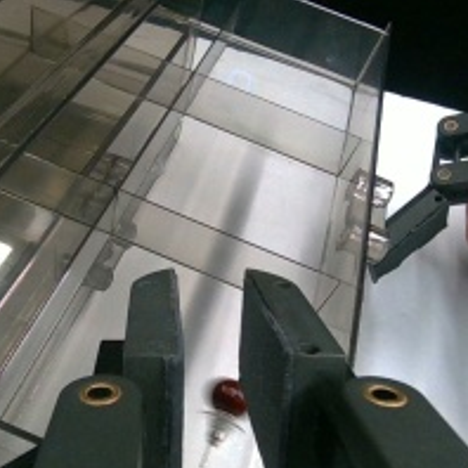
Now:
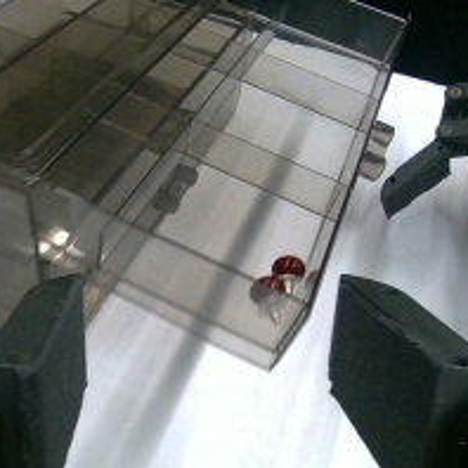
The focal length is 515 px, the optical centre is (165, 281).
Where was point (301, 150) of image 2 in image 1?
[260, 186]
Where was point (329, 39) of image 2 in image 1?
[290, 53]
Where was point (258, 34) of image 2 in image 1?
[205, 47]
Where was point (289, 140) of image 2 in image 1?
[245, 174]
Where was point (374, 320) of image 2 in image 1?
on the gripper
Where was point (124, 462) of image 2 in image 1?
out of view
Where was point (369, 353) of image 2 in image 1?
on the gripper
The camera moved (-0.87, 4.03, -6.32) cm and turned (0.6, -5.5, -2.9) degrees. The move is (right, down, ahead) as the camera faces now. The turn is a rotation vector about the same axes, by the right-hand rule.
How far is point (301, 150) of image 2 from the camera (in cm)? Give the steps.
Match in image 1: (260, 186)
Lens distortion: small
Corrected for the turn = (260, 186) rotated by (-0.6, 5.5, 2.9) degrees = (317, 196)
Shift in y = 196 - 150 = 46 px
Pixels from centre = 196 - 281 = -85 px
Depth = (focal length · move down - pixels from centre · move ahead) / shift = (515 · 4.03 - (-85) · (-6.32)) / 46 = (2075.45 - 537.2) / 46 = 1538.25 / 46 = 33.4 cm
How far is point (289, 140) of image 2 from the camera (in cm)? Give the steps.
Match in image 1: (245, 174)
Lens distortion: small
Corrected for the turn = (245, 174) rotated by (-0.6, 5.5, 2.9) degrees = (302, 183)
Shift in y = 183 - 140 = 43 px
Pixels from centre = 183 - 281 = -98 px
Depth = (focal length · move down - pixels from centre · move ahead) / shift = (515 · 4.03 - (-98) · (-6.32)) / 43 = (2075.45 - 619.36) / 43 = 1456.09 / 43 = 33.9 cm
